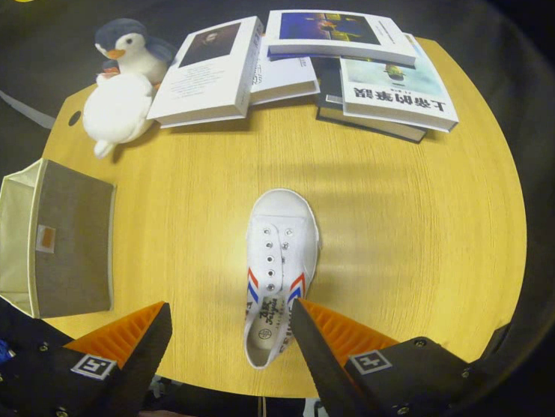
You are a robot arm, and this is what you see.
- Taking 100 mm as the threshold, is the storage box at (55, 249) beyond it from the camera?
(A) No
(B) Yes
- (B)
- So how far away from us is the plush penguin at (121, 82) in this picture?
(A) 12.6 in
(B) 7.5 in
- (A)
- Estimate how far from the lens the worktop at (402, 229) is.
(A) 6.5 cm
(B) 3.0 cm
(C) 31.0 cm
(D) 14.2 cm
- (C)
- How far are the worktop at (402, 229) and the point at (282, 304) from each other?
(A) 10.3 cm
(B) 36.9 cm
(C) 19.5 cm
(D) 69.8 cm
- (C)
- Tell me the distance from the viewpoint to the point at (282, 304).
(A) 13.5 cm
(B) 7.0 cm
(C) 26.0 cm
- (C)
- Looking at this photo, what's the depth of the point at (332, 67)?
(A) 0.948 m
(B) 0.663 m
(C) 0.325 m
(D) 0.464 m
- (C)
